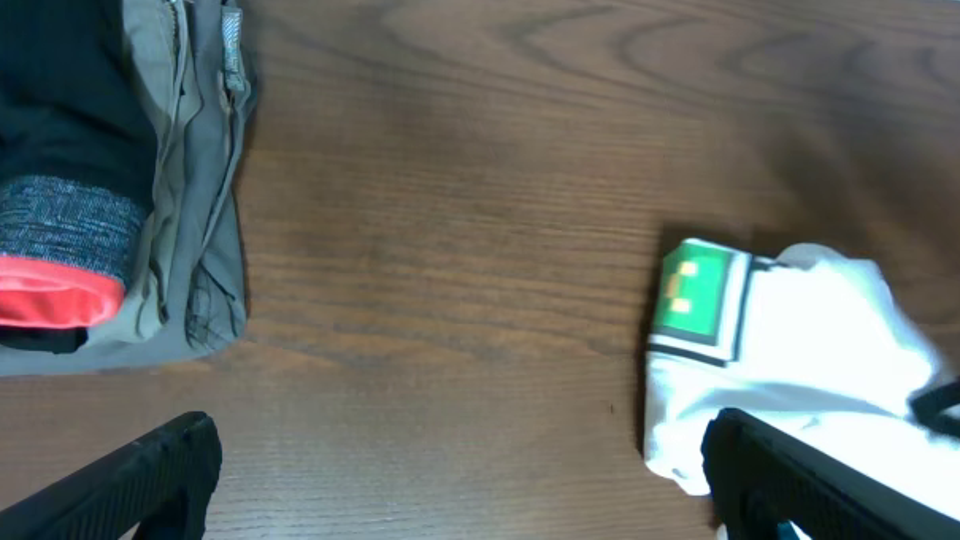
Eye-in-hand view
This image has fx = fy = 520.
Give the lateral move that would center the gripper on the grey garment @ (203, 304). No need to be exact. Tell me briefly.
It comes to 0.15 meters to the left.
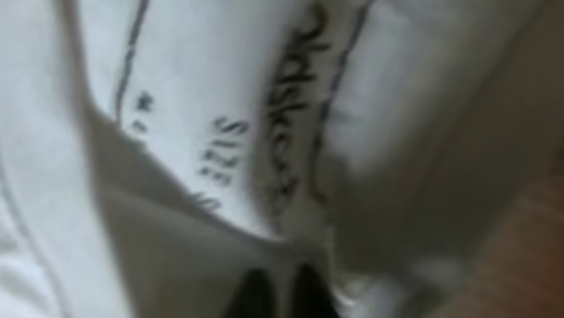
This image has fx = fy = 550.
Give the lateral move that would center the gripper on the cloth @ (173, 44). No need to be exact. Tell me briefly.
It comes to 0.02 meters to the left.
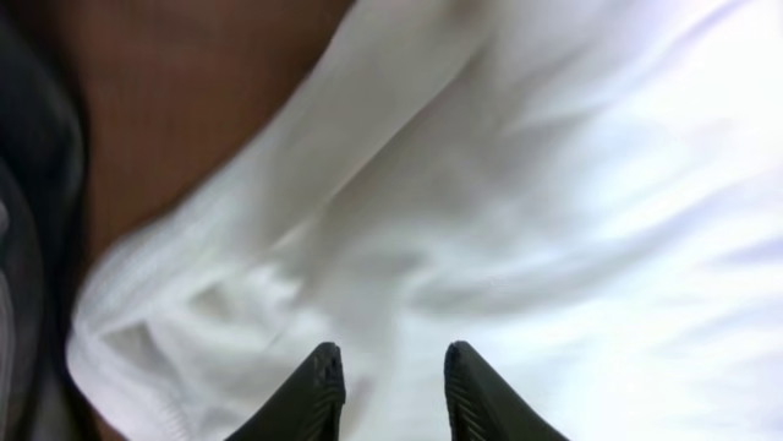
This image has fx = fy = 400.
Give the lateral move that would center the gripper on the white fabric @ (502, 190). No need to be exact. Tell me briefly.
It comes to 0.04 meters to the right.
